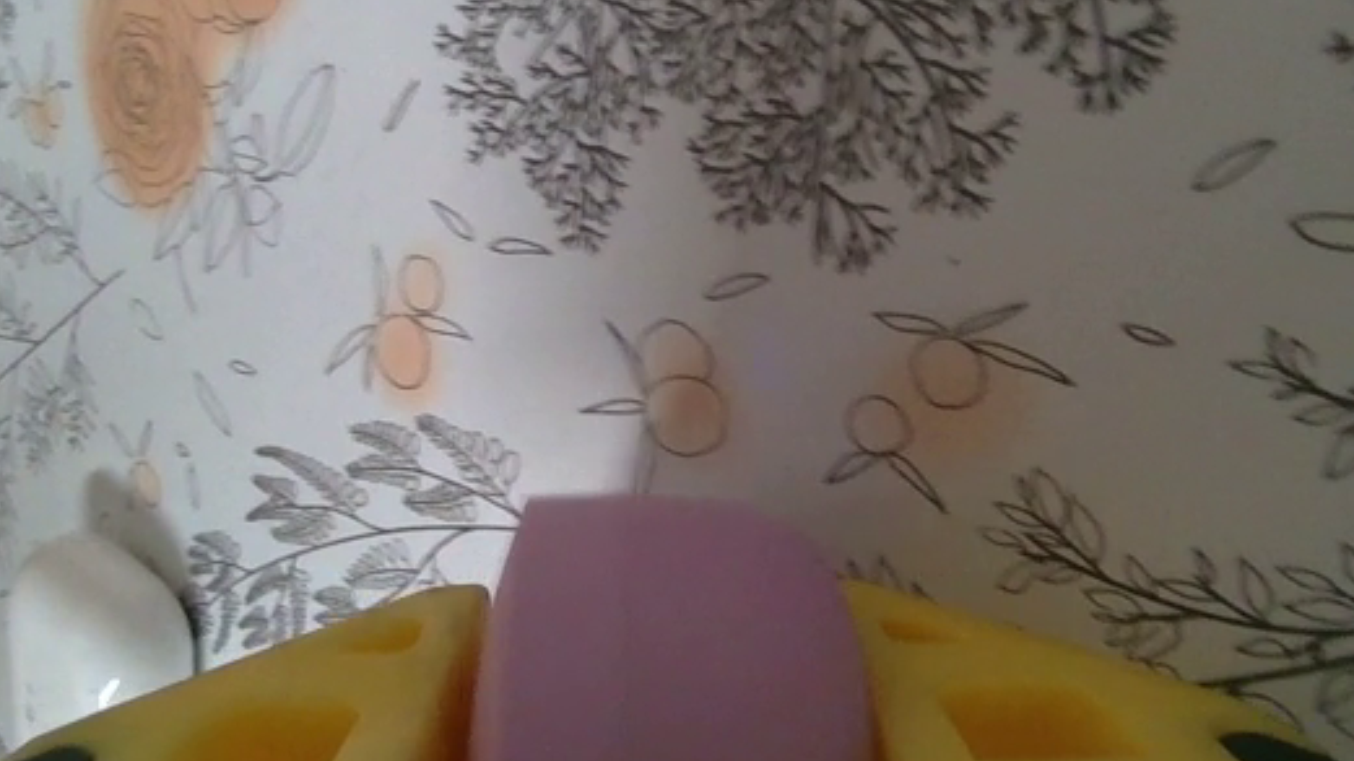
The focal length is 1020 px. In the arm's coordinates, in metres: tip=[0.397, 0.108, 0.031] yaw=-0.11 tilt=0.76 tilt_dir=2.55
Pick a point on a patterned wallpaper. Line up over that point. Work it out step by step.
Patterned wallpaper: pixel (417, 76)
Spot straight below the gripper: (755, 565)
Gap right in the image ≈ -0.049 m
Gap up in the image ≈ 0.053 m
Image right, in the arm's axes = (cos(yaw), sin(yaw)) = (cos(-0.11), sin(-0.11)) = (0.994, -0.110)
Image up, in the arm's axes = (-sin(yaw), cos(yaw)) = (0.110, 0.994)
Move = gap right × image right + gap up × image up = -0.049 × (0.994, -0.110) + 0.053 × (0.110, 0.994) = (-0.043, 0.058) m
New position = tip + move = (0.397, 0.108) + (-0.043, 0.058) = (0.354, 0.166) m
Length of the move = √((-0.043)² + 0.058²) = 0.072 m
Lined up to begin with (within 0.02 m)? 0.072 ≥ 0.02, so no
